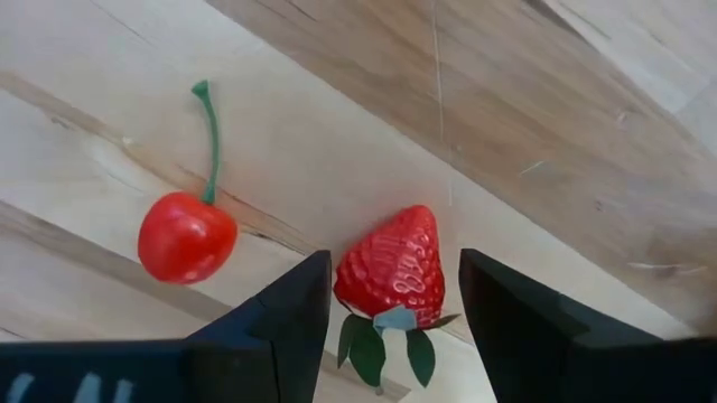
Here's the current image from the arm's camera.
How far does the cherry @ (x=184, y=234) lie from the point of view of this shot?
[a] 17.2cm
[b] 9.4cm
b
Quick one: depth of pixel (x=206, y=244)?
[a] 4.9cm
[b] 9.6cm
b
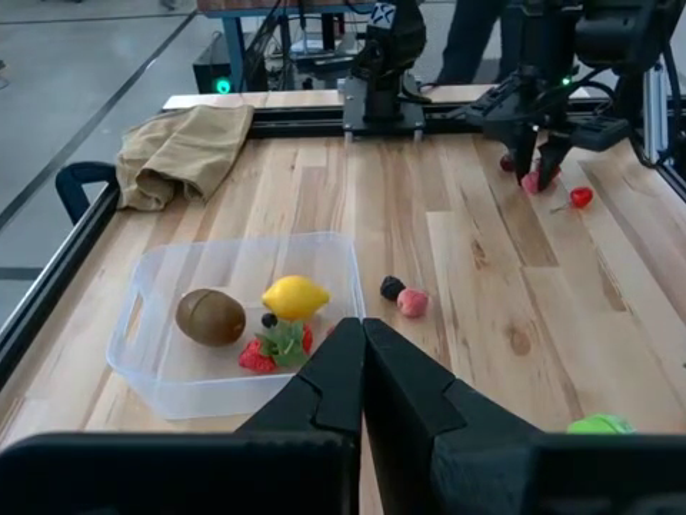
How far does the yellow lemon @ (x=296, y=299) lie from the point of view of this shot?
[a] 42.7cm
[b] 93.0cm
a
Quick one: depth of the brown kiwi @ (x=210, y=315)?
[a] 23.8cm
[b] 13.8cm
[c] 41.3cm
[d] 7.9cm
c
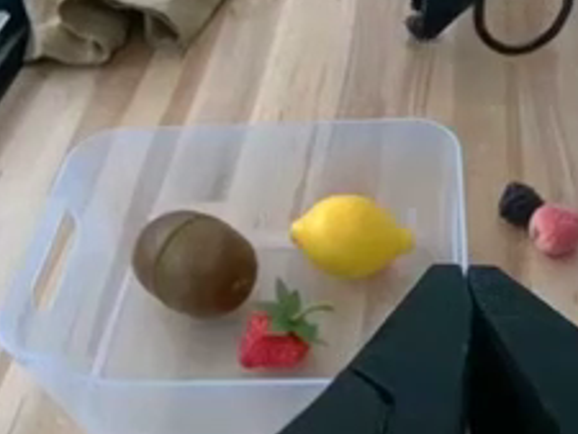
How far does the yellow lemon @ (x=353, y=232) lie from the point of view of this shot?
[a] 68.1cm
[b] 42.8cm
[c] 26.8cm
[d] 16.8cm
b
Quick one: depth of the strawberry @ (x=273, y=335)?
[a] 83.5cm
[b] 42.4cm
[c] 21.5cm
b
